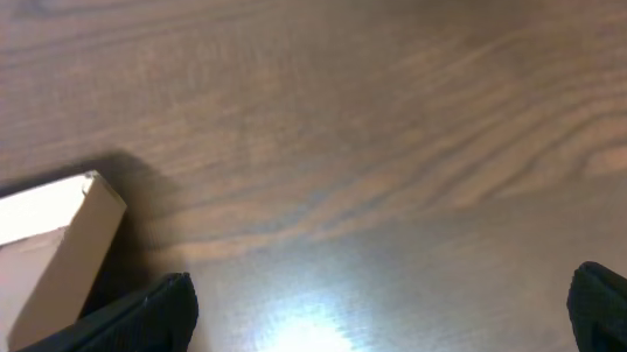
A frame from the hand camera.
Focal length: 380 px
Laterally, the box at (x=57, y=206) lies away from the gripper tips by twenty-five centimetres to the left.
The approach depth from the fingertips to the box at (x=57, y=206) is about eighteen centimetres.
